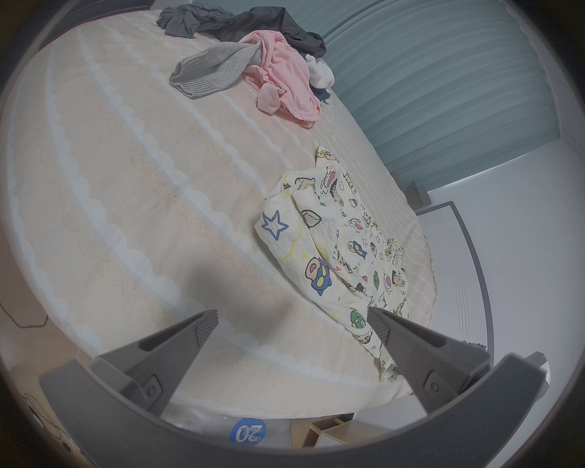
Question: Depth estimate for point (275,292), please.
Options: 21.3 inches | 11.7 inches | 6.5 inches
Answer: 6.5 inches

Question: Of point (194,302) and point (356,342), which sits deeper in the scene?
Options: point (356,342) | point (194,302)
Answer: point (356,342)

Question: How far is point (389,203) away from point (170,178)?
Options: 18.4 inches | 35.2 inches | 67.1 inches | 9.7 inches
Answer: 35.2 inches

